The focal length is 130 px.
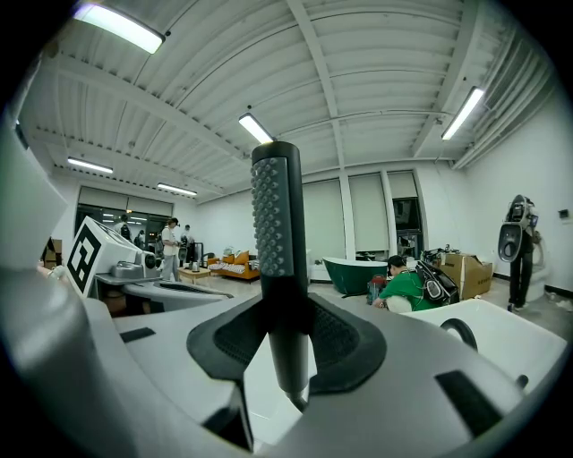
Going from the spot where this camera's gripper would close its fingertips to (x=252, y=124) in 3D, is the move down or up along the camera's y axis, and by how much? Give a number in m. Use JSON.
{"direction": "up", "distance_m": 1.458}

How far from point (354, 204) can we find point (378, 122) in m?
1.829

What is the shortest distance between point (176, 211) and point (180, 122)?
4340 mm

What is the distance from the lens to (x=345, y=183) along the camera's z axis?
305.9 cm

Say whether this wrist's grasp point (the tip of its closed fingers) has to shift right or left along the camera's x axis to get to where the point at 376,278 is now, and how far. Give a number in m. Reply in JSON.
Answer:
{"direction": "right", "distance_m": 1.320}

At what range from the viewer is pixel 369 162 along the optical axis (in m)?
2.648

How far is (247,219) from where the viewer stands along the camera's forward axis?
4117 millimetres

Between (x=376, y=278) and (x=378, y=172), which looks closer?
(x=376, y=278)

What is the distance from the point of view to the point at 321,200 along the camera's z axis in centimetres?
335.3

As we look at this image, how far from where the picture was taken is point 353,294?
87.62 inches

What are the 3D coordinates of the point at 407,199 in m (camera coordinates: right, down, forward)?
(2.838, -0.654, 2.568)

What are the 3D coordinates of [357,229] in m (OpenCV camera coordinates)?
(1.644, 0.049, 3.005)

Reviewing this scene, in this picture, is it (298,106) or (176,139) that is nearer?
(298,106)

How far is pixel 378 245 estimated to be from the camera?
2.808 metres

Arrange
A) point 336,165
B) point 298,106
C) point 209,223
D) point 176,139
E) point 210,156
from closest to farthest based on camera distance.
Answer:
1. point 298,106
2. point 176,139
3. point 210,156
4. point 336,165
5. point 209,223

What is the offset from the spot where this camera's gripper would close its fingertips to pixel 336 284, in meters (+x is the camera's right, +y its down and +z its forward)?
(0.968, 1.088, 2.416)

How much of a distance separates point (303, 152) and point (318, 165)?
0.589 meters

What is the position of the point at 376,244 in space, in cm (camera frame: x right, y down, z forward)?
(205.6, 40.4, 282.4)

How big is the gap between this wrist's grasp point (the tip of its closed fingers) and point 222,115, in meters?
2.509

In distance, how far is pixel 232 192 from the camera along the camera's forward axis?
168.12 inches

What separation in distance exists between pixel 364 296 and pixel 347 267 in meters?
0.616

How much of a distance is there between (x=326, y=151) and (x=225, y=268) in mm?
3913

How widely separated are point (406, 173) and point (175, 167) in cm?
579.4

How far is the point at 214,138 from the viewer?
192.4cm

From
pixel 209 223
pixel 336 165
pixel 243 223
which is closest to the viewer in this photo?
pixel 336 165

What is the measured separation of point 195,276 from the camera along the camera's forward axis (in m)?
2.303

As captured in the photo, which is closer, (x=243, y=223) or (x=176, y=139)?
(x=176, y=139)
